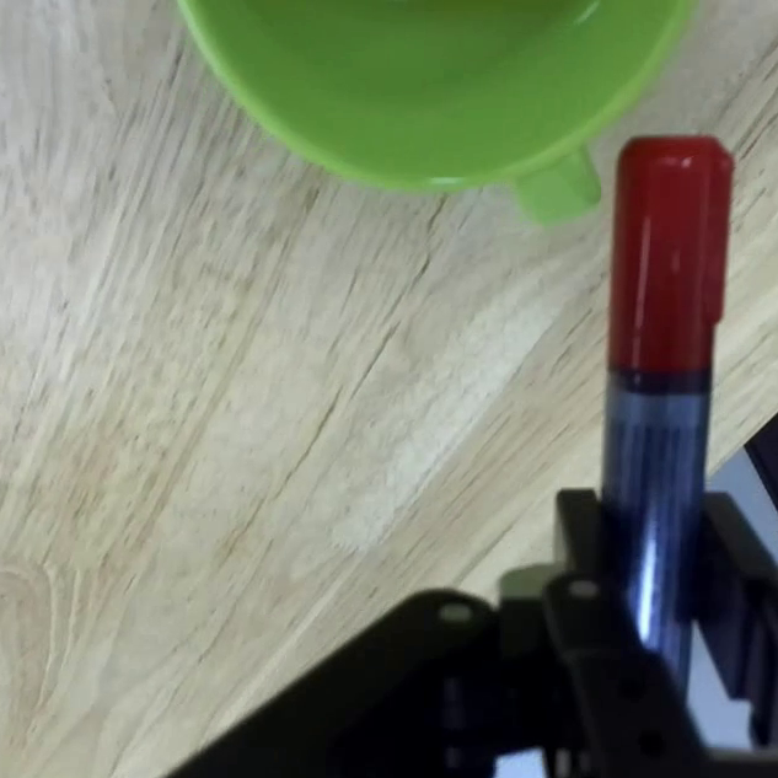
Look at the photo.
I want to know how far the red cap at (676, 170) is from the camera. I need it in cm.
14.3 cm.
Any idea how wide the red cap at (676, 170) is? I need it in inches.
0.7 in.
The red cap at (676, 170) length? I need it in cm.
3.7 cm.
